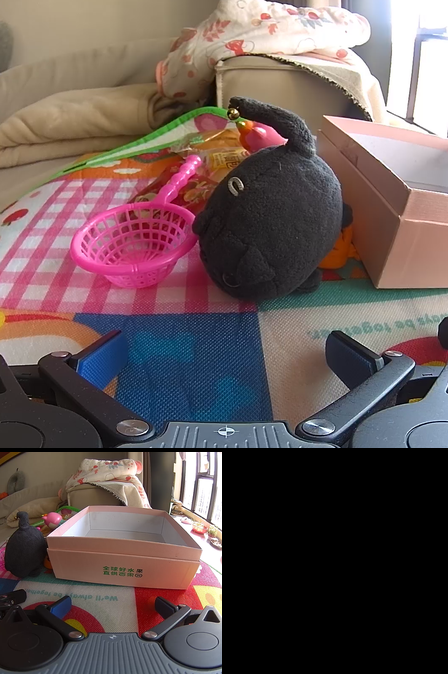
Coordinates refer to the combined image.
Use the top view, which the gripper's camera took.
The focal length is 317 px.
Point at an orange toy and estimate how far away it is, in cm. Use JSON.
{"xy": [340, 255], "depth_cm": 19.8}
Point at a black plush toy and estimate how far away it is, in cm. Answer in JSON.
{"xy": [271, 230], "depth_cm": 14.4}
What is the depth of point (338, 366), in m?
0.119
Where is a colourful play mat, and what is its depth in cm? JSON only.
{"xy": [182, 331], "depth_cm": 16.1}
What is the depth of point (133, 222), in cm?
21.4
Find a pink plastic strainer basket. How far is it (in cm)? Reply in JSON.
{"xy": [136, 245], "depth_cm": 22.0}
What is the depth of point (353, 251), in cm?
21.2
